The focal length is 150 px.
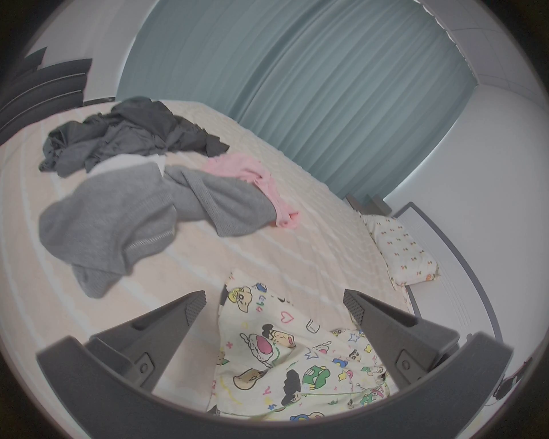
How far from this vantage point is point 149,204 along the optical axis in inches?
5.68

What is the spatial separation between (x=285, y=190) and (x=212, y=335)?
501 mm

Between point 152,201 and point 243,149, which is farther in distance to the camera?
point 243,149

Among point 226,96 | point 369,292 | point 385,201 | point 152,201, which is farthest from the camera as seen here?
point 385,201

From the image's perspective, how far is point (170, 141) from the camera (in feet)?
1.022

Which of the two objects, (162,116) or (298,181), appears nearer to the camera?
(162,116)

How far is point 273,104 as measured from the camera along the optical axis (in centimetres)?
100.9

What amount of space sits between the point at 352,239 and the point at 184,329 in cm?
76.3

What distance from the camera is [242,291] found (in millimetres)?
207

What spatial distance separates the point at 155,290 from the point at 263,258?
194mm

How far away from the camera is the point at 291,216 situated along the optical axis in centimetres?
42.6

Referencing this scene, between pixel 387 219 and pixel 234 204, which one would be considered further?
pixel 387 219

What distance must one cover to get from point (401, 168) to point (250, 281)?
1.814 m

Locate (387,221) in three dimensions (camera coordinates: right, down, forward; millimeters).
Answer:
(927, 17, 1027)

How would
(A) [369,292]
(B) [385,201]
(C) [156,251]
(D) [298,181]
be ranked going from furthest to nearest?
(B) [385,201], (D) [298,181], (A) [369,292], (C) [156,251]

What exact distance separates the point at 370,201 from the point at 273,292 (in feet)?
5.339

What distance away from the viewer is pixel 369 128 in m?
1.029

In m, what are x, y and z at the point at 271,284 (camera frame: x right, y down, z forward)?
(-0.004, 0.118, 0.254)

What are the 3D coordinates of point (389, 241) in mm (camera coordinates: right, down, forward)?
(783, 154, 840)

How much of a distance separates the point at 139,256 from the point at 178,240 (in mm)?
70

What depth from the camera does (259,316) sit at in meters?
0.200

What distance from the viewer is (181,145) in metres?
0.348

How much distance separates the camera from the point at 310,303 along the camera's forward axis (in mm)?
267
